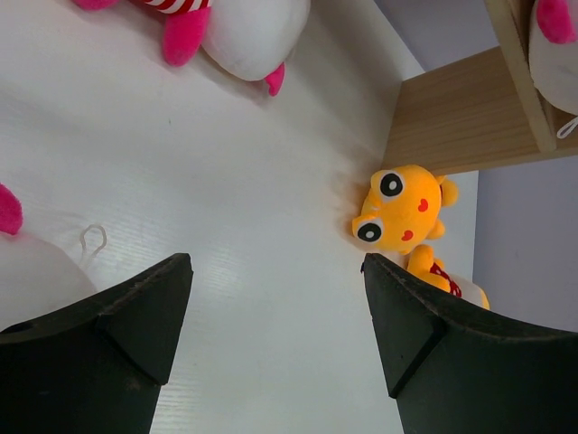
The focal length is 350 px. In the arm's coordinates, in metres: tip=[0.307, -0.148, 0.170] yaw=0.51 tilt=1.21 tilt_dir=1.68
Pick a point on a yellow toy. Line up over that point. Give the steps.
Yellow toy: at (397, 212)
Where the gripper would land: (131, 267)
Offset right in the image ≈ 0.278 m
Offset up in the image ≈ 0.065 m
Image right, in the arm's axes = (cos(yaw), sin(yaw)) = (cos(0.51), sin(0.51)) = (0.873, 0.488)
Image up, in the arm's axes = (-sin(yaw), cos(yaw)) = (-0.488, 0.873)
Move = offset right × image right + offset up × image up = 0.278 × (0.873, 0.488) + 0.065 × (-0.488, 0.873) = (0.211, 0.192) m
Target = tip + move = (0.307, -0.148) + (0.211, 0.192) = (0.518, 0.044) m
Distance to move = √(0.211² + 0.192²) = 0.285 m
Lined up before the move (within 0.02 m)? 0.285 ≥ 0.02, so no
